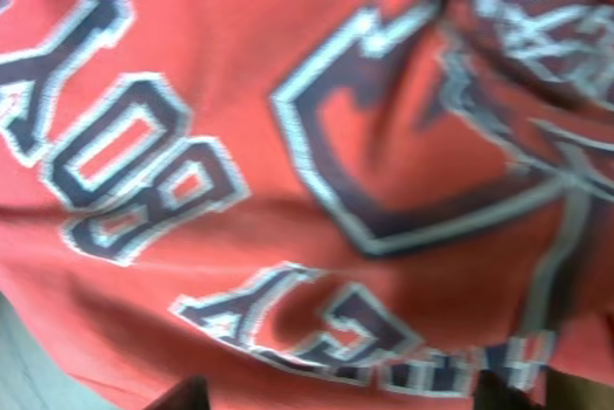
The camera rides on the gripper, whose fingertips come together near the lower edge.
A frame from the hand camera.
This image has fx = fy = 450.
Prompt: Find the distance between the T-shirt near [335, 203] and the camera.
A: 14.7 cm B: 8.1 cm
Response: A

Prompt: Sideways and up-down adjustment to point the claw at the T-shirt near [335, 203]?
A: 0.1 cm left, 2.2 cm down B: 0.1 cm left, 2.2 cm up
Response: B

